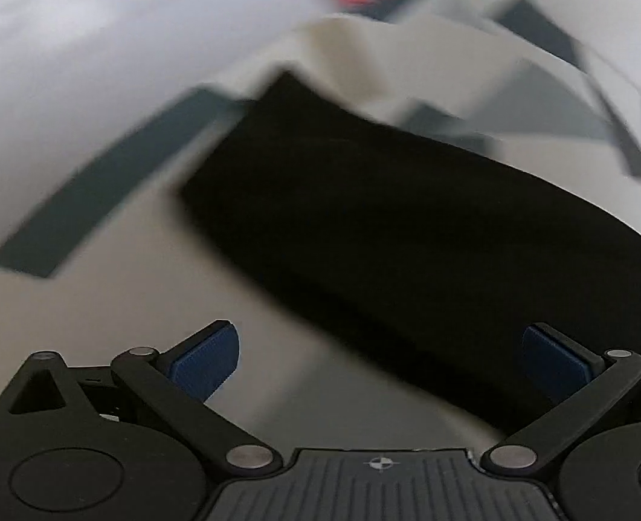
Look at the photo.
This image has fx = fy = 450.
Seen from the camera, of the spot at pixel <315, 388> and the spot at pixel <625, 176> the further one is the spot at pixel <625, 176>.
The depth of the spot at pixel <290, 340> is 7.2 inches.
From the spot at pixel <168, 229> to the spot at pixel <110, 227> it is 1.0 inches.
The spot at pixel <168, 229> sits 7.4 inches from the camera.
